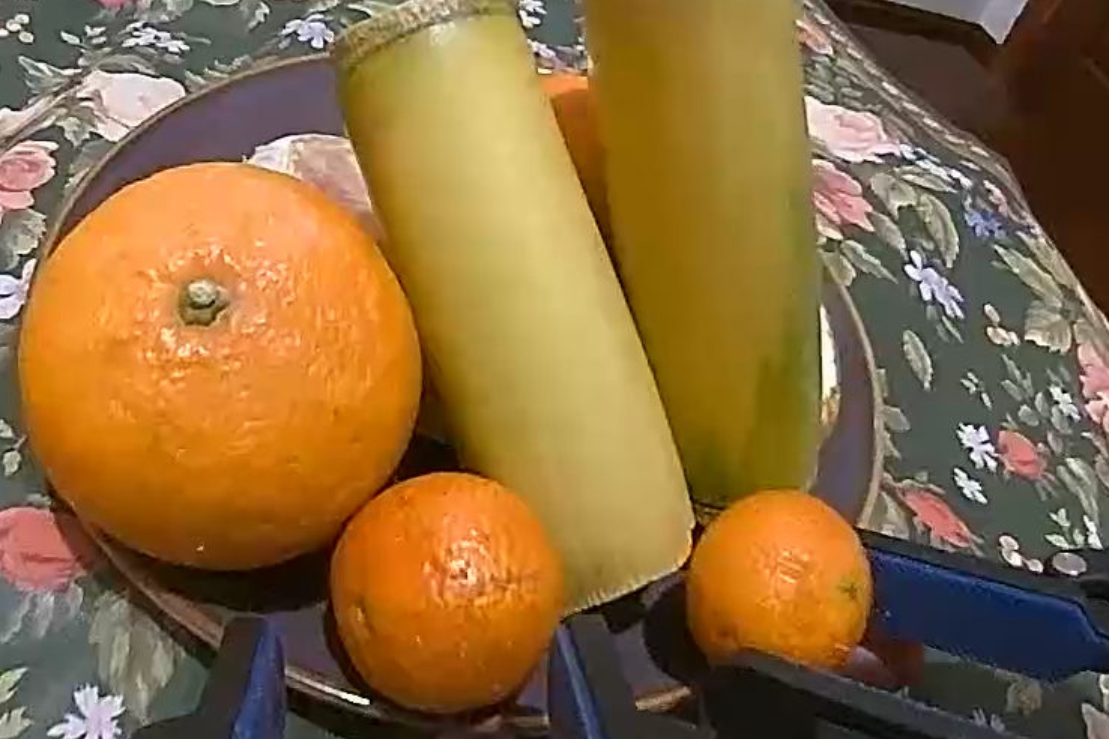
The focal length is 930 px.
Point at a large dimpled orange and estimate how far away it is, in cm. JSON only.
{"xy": [215, 359], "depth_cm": 12.7}
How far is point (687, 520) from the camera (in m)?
0.156
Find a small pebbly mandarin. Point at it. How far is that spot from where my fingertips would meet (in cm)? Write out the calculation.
Where the fingertips would meet: at (420, 653), depth ≈ 13.1 cm
Small pebbly mandarin: at (444, 592), depth ≈ 13.0 cm
Forward = object depth − fingertip depth = 13.0 − 13.1 = -0.1 cm
Right of the fingertips ≈ 0.3 cm
Down from the fingertips ≈ -0.9 cm
Total distance = √(forward² + right² + down²) = √((-0.1)² + 0.3² + (-0.9)²) = 1.0 cm
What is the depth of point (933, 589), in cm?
14.3
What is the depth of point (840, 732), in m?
0.118
